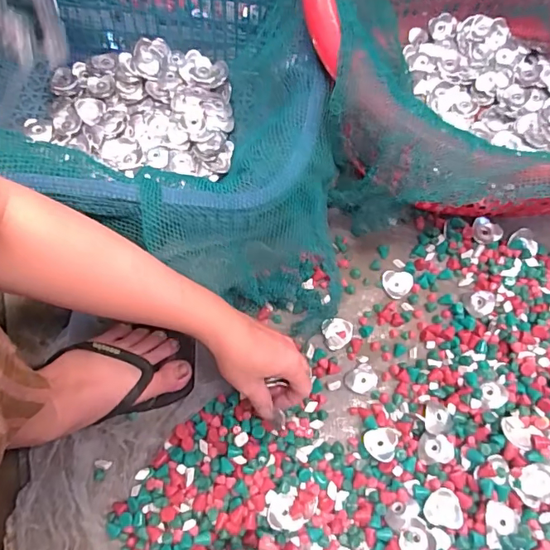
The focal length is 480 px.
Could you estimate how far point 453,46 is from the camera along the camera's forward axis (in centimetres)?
67.1

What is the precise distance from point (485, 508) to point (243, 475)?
0.241 metres

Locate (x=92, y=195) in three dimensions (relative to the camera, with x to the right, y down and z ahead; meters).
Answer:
(-0.169, -0.073, 0.440)

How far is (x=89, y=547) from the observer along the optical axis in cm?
46.9

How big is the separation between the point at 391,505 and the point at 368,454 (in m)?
0.055

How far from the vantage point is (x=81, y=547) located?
18.63 inches

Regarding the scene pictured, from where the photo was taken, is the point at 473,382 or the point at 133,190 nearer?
the point at 133,190

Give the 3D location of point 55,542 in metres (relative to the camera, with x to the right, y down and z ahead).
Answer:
(-0.214, 0.261, 0.465)

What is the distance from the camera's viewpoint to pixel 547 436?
485 mm

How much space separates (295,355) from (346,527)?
189mm

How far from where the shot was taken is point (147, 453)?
20.01 inches

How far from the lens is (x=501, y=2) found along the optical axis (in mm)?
687

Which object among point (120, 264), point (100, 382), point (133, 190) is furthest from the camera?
point (100, 382)

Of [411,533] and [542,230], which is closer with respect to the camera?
[411,533]

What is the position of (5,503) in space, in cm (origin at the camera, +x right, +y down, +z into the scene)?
(-28.7, 24.2, 50.7)

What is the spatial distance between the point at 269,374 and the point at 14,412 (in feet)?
0.672

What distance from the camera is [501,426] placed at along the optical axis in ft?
1.617

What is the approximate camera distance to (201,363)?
52.5cm

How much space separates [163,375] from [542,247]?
1.563 ft

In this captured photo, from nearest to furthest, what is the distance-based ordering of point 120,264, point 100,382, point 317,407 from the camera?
point 120,264 → point 100,382 → point 317,407

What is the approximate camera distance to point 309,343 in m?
0.555

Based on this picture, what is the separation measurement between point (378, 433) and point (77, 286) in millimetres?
346

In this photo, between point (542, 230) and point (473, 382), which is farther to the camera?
point (542, 230)
